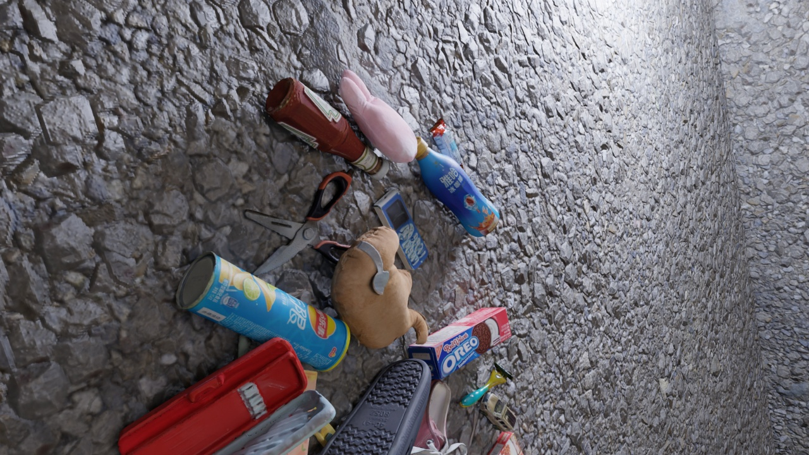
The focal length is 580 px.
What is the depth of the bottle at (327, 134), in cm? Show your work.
Endpoints: (271, 89), (386, 173)
True size: about 19.5 cm
Apparent size = sqrt((386 - 271)^2 + (173 - 89)^2) = 142 px
Depth = focal length * true size / apparent size = 580 * 19.5 / 142 = 79.6 cm
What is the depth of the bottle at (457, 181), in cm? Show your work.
Endpoints: (416, 137), (493, 230)
True size: about 20.0 cm
Apparent size = sqrt((493 - 416)^2 + (230 - 137)^2) = 121 px
Depth = focal length * true size / apparent size = 580 * 20.0 / 121 = 95.9 cm
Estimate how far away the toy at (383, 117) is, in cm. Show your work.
Endpoints: (341, 78), (413, 159)
True size: about 15.7 cm
Apparent size = sqrt((413 - 341)^2 + (159 - 78)^2) = 108 px
Depth = focal length * true size / apparent size = 580 * 15.7 / 108 = 84.3 cm
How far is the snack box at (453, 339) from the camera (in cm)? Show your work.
Endpoints: (410, 358), (504, 307)
True size: about 17.8 cm
Apparent size = sqrt((504 - 410)^2 + (358 - 307)^2) = 107 px
Depth = focal length * true size / apparent size = 580 * 17.8 / 107 = 96.5 cm
